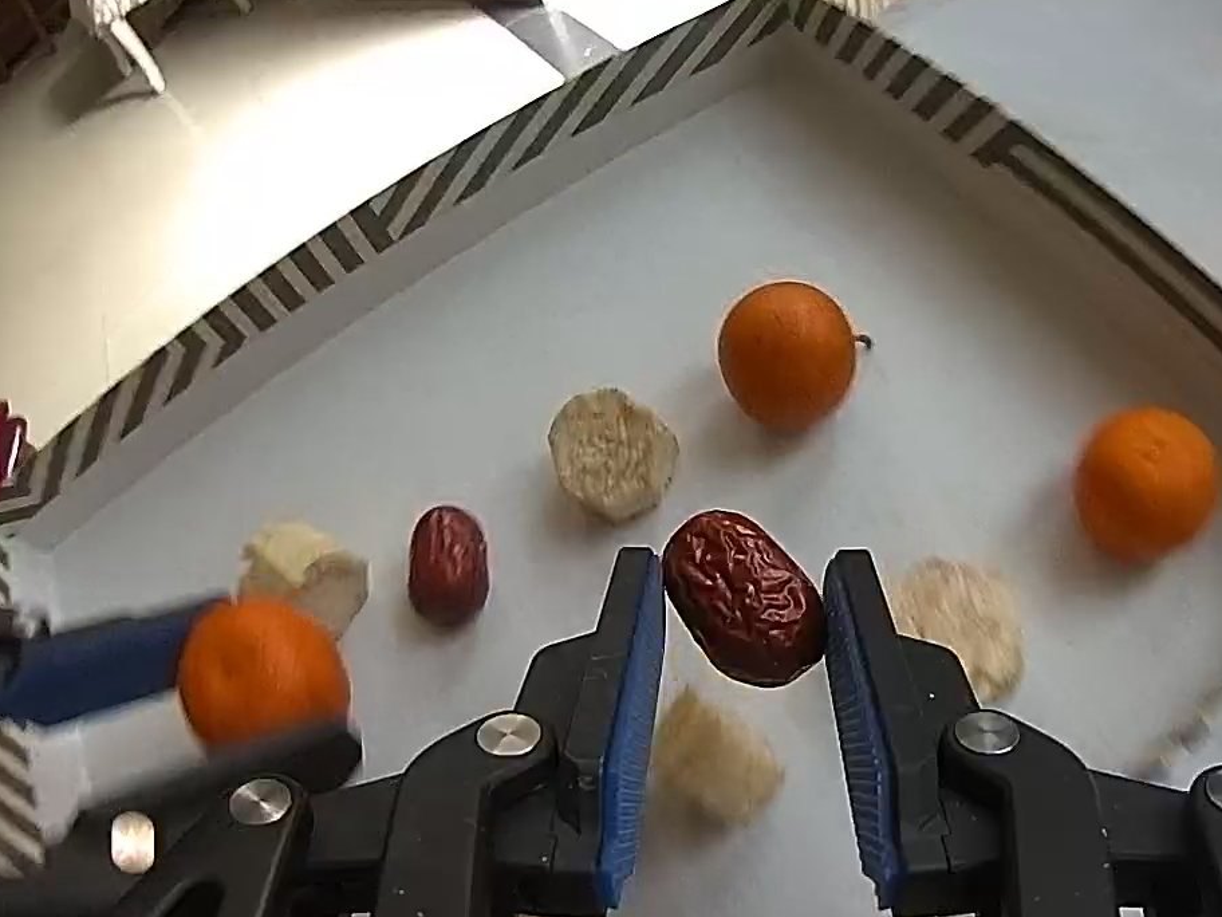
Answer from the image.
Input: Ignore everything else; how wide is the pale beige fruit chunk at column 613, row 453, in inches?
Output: 1.2
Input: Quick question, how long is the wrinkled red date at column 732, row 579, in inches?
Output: 1.1
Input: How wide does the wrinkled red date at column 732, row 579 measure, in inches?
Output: 0.7
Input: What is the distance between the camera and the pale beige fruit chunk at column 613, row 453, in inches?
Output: 7.0
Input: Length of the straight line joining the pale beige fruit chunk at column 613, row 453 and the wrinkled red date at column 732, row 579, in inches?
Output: 2.8
